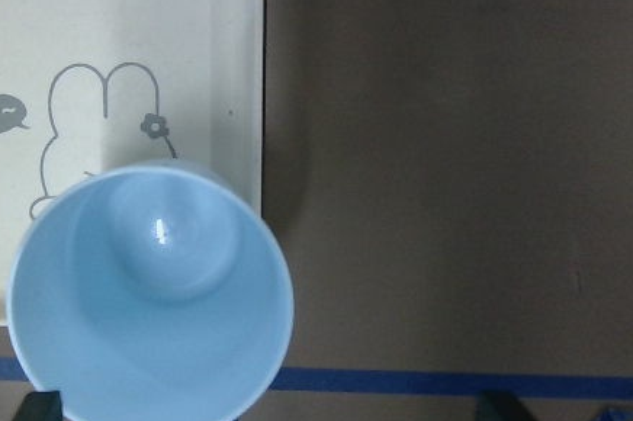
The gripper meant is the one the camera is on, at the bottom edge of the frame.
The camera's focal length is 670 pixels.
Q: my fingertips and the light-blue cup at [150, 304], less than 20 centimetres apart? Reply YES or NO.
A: YES
